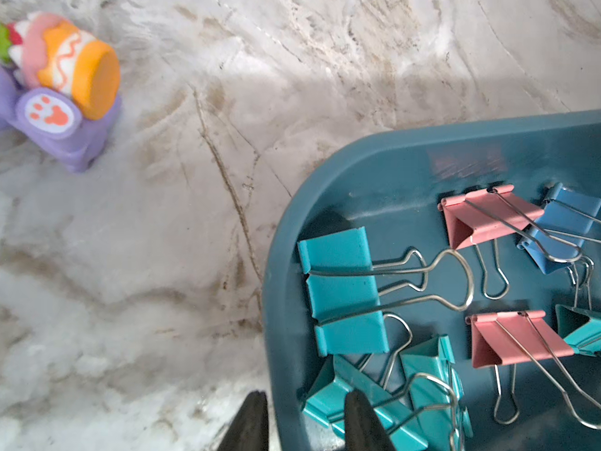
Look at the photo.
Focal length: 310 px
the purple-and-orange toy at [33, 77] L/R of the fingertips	left
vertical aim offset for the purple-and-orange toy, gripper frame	up 3.3 inches
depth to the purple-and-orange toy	3.7 inches
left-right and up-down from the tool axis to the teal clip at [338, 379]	right 0.5 inches, down 0.8 inches
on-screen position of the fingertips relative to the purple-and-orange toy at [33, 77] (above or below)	below
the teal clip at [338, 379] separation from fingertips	1.4 inches
